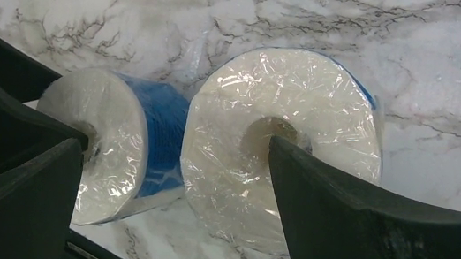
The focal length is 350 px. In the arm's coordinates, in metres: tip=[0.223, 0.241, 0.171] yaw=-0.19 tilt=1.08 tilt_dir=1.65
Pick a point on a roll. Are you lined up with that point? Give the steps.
Roll: at (296, 95)
Where the gripper would land, going straight down: (219, 147)
Offset right in the image ≈ 0.044 m
Offset up in the image ≈ 0.026 m
Image right, in the arm's axes = (cos(yaw), sin(yaw)) = (cos(-0.19), sin(-0.19)) = (0.982, -0.189)
Image up, in the arm's axes = (-sin(yaw), cos(yaw)) = (0.189, 0.982)
Move = offset right · image right + offset up · image up = 0.044 · (0.982, -0.189) + 0.026 · (0.189, 0.982) = (0.048, 0.017) m
Goal = tip + move = (0.223, 0.241) + (0.048, 0.017) = (0.271, 0.258) m
Distance to move = √(0.048² + 0.017²) = 0.051 m
Lined up (within 0.02 m)? 0.051 ≥ 0.02, so no
